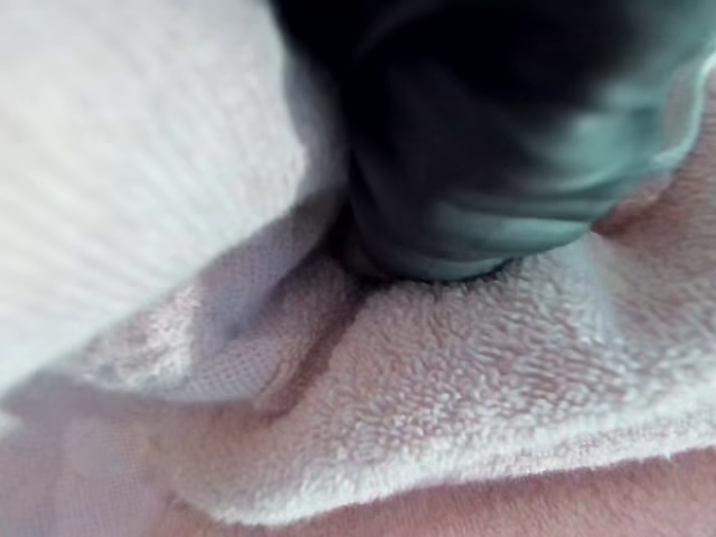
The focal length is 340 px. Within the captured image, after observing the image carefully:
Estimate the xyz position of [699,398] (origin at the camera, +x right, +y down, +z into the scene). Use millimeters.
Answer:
(61, 22, 62)

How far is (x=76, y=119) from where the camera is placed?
0.044 m

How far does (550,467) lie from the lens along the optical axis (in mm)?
70

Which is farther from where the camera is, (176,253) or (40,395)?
(40,395)

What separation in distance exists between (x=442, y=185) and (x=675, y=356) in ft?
0.171

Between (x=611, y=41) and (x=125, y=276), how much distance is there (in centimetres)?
8.5

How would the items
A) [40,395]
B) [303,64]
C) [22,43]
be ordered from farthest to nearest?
[40,395], [303,64], [22,43]

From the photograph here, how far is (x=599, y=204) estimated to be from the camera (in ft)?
0.204

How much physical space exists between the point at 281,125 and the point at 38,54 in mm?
32

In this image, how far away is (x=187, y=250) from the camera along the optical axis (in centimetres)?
6.9

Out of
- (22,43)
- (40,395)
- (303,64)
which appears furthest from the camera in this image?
(40,395)

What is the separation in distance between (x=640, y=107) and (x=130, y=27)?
0.070m

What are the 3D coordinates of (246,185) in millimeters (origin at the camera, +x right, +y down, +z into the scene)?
(-23, -18, 65)

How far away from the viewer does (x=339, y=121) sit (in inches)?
2.68

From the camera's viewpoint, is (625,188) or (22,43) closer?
(22,43)

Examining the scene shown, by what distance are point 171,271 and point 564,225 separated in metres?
0.078

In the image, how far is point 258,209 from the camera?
70 millimetres

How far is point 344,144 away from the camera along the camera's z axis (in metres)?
0.070

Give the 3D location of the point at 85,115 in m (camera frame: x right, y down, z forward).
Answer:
(-0.037, -0.021, 0.044)

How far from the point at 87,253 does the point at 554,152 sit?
0.078 meters

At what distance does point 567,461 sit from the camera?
0.069 metres

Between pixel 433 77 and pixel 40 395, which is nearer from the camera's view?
pixel 433 77

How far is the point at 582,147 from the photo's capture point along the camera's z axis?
52 millimetres
